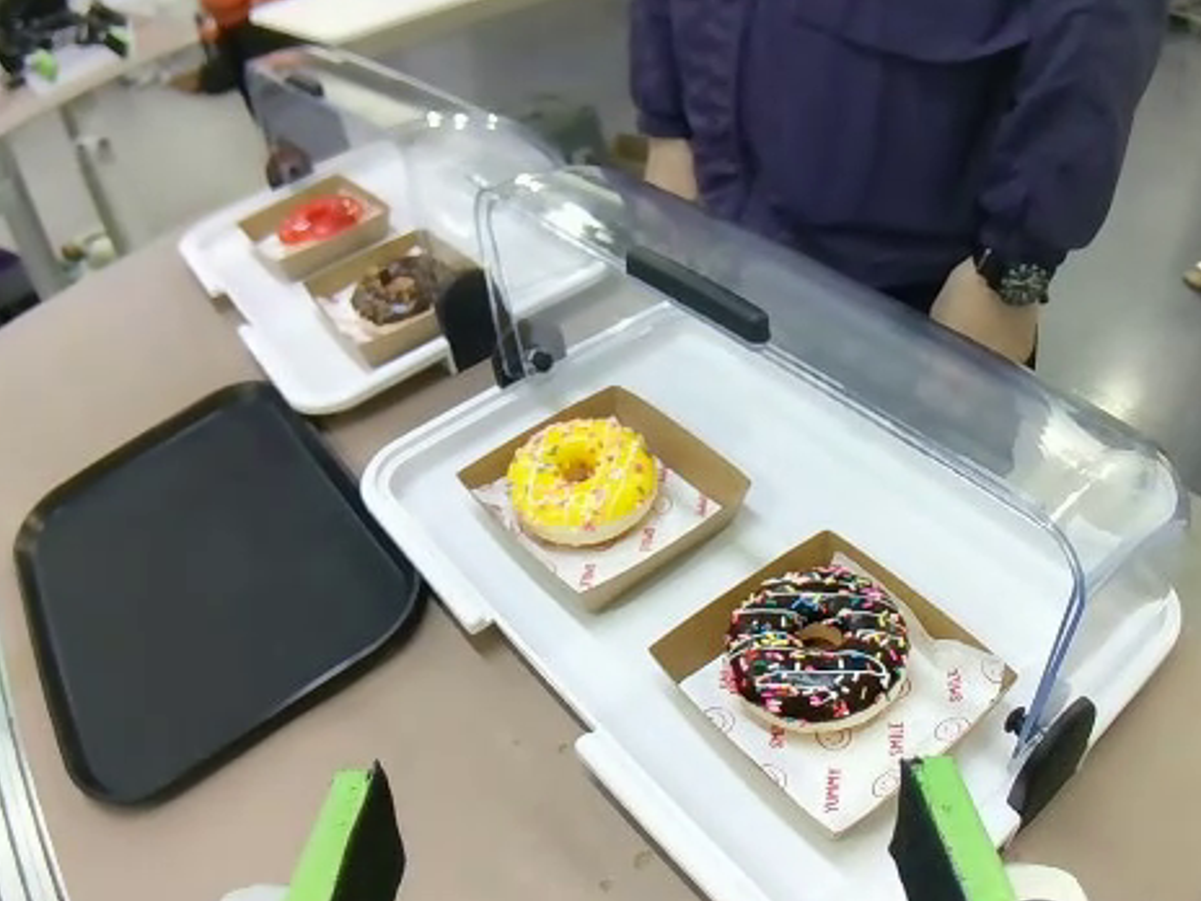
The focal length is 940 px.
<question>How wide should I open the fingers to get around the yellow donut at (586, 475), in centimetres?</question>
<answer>Approximately 9.0 centimetres.</answer>
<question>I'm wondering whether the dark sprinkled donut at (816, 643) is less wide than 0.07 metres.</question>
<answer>No.</answer>
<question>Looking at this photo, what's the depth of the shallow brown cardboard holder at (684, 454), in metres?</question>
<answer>Maybe 0.596 metres.</answer>
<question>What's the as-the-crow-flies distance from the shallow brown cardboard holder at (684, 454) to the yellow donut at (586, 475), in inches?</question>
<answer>Looks like 2.6 inches.</answer>
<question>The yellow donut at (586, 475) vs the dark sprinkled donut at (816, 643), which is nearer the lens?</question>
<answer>It looks like the dark sprinkled donut is nearer.</answer>
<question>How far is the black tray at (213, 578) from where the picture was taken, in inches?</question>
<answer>22.5 inches from the camera.</answer>
